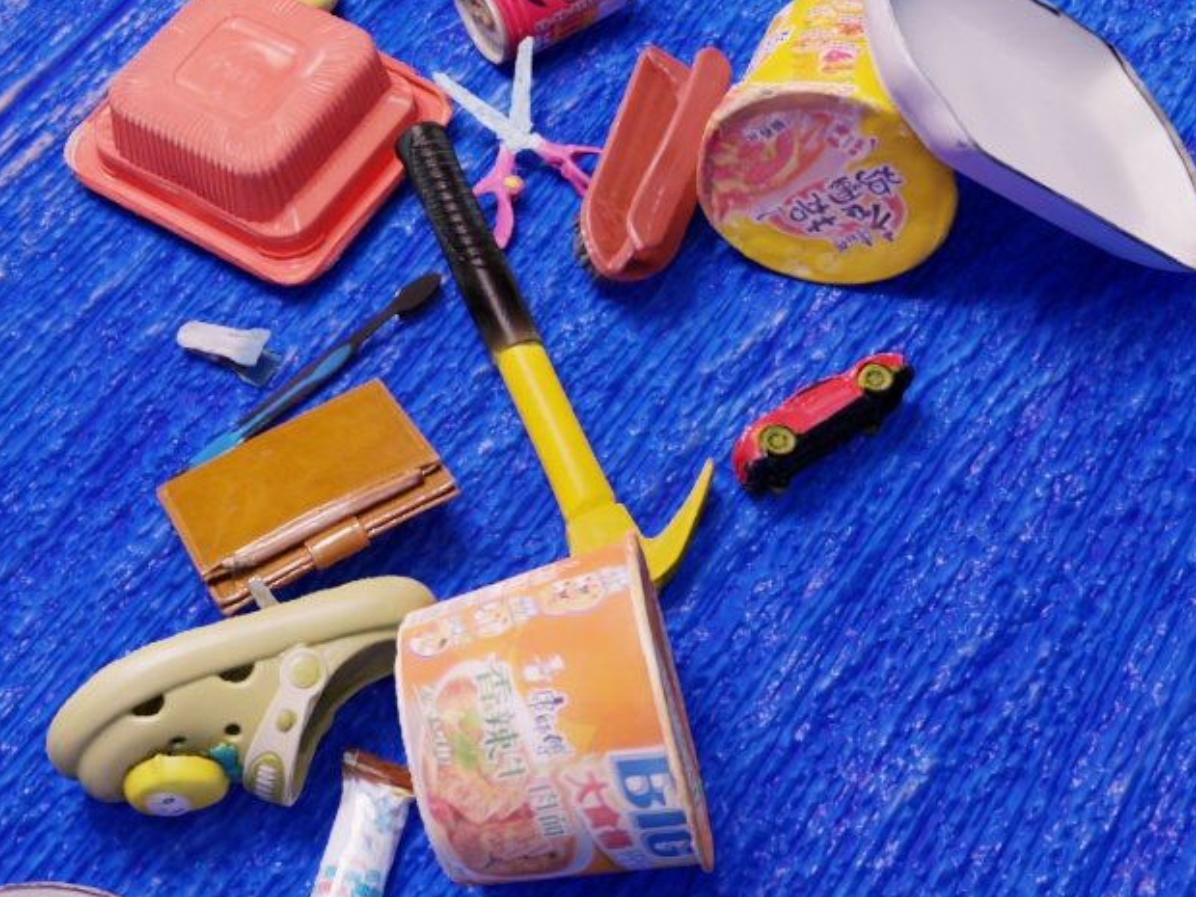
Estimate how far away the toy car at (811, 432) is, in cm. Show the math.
Edge pixels: (735, 476), (909, 365)
Real size across the view ~ 10.5 cm
Size in the image = sqrt((909 - 735)**2 + (476 - 365)**2) = 206 px
Focal length ~ 1770 px
Depth = focal length * real size / size in the image = 1770 * 10.5 / 206 = 90.2 cm
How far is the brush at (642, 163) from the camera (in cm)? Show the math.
Edge pixels: (703, 48), (619, 282)
Real size across the view ~ 13.6 cm
Size in the image = sqrt((703 - 619)**2 + (282 - 48)**2) = 249 px
Depth = focal length * real size / size in the image = 1770 * 13.6 / 249 = 96.7 cm
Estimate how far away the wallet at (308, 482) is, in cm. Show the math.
Edge pixels: (188, 555), (424, 436)
Real size across the view ~ 13.2 cm
Size in the image = sqrt((424 - 188)**2 + (555 - 436)**2) = 264 px
Depth = focal length * real size / size in the image = 1770 * 13.2 / 264 = 88.5 cm
